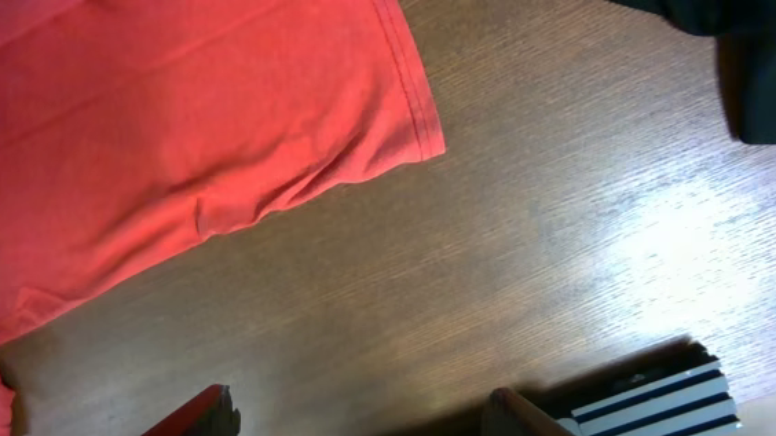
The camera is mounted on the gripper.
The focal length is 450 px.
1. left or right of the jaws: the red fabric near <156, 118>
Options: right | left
left
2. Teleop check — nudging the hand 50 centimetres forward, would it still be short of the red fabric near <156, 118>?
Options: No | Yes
No
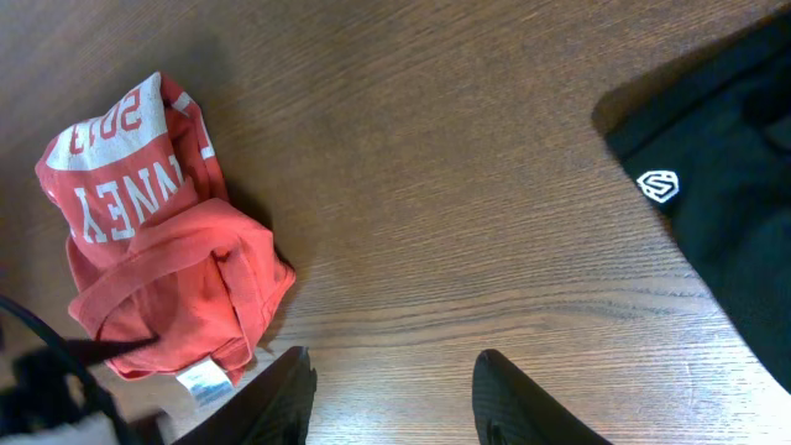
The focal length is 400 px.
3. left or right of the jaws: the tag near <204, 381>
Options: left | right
left
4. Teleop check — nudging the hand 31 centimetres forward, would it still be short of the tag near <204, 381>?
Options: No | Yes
No
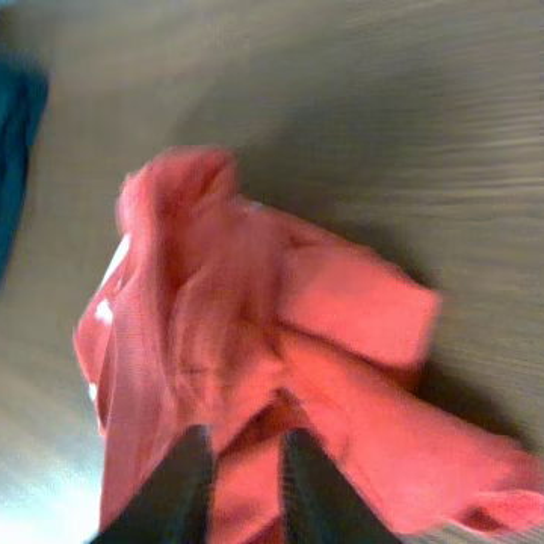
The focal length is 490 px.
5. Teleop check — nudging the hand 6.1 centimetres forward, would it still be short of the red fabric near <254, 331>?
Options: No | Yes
Yes
